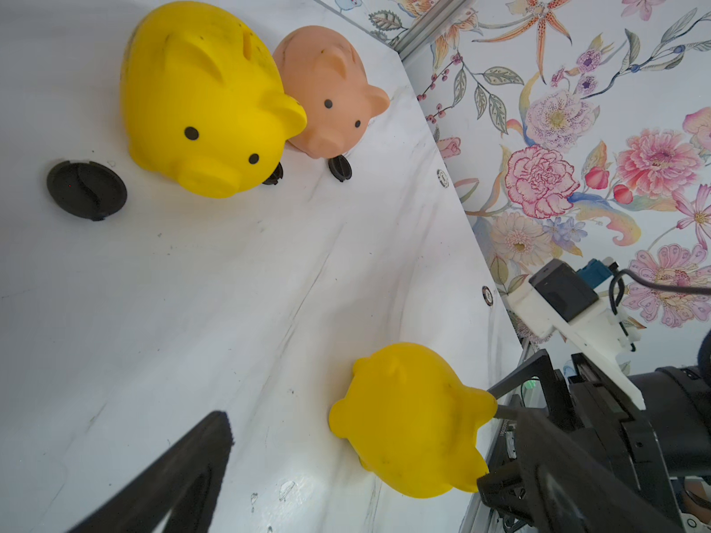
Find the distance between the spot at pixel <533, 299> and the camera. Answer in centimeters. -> Around 18.5 cm
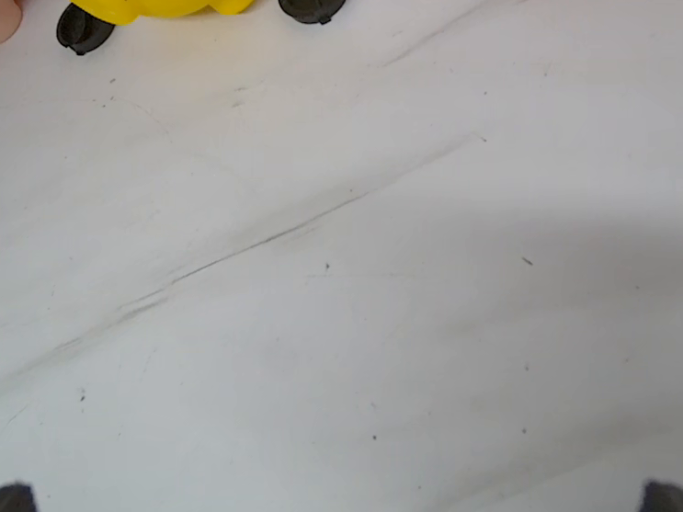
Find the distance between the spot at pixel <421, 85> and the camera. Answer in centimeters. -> Around 25.2 cm
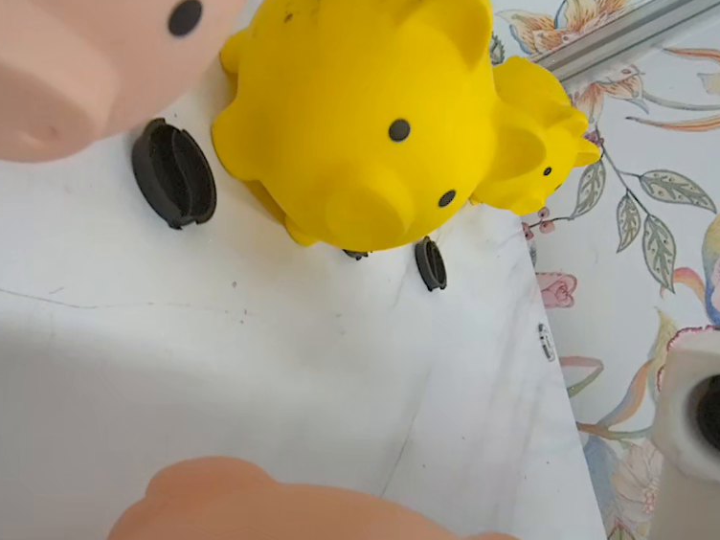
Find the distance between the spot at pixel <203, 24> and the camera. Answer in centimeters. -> Around 12.5 cm
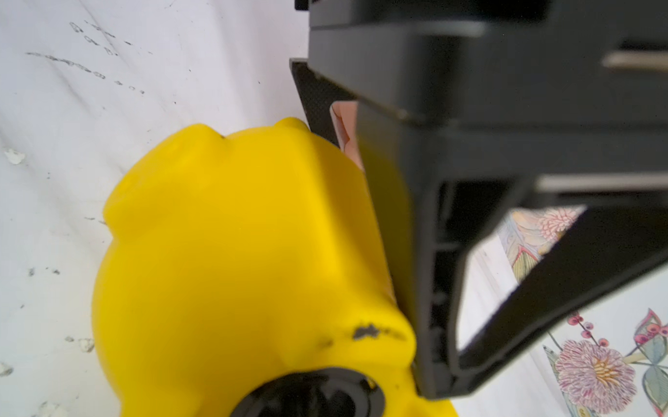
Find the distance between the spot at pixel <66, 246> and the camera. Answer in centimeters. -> Around 11.8 cm
